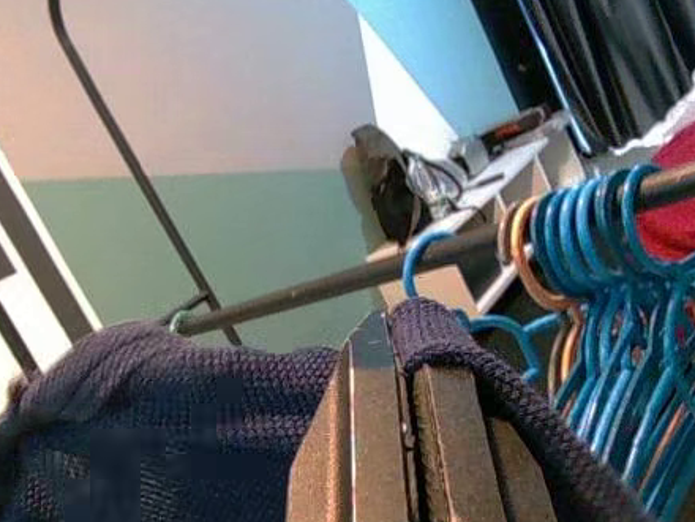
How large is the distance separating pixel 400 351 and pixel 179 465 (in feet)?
0.183

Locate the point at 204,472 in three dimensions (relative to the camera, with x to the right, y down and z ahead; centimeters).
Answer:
(-2.6, 3.9, 11.9)

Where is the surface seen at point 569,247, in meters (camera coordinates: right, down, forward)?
(0.087, -0.005, 0.251)

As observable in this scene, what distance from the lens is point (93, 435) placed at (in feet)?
0.417

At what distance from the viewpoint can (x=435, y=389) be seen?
81 millimetres

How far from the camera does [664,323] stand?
249 millimetres

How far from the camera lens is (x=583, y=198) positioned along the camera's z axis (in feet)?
0.813

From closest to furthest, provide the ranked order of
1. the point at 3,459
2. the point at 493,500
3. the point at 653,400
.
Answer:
1. the point at 493,500
2. the point at 3,459
3. the point at 653,400

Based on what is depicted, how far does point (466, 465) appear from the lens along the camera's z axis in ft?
0.234

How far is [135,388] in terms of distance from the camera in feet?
0.397

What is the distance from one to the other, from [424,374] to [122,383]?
0.214ft

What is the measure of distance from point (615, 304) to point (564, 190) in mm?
49

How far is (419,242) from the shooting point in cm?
31.0

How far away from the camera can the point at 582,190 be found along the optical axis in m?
0.250

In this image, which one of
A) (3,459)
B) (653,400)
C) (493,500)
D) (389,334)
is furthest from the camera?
(653,400)

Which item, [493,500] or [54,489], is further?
[54,489]

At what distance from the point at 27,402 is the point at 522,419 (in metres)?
0.098

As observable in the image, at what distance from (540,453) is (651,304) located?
19.3 cm

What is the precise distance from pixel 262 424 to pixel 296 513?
4.0cm

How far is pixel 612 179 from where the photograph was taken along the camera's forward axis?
0.801 ft

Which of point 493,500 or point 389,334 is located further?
point 389,334

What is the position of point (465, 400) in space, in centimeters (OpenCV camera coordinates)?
(1.5, 1.7, 8.0)
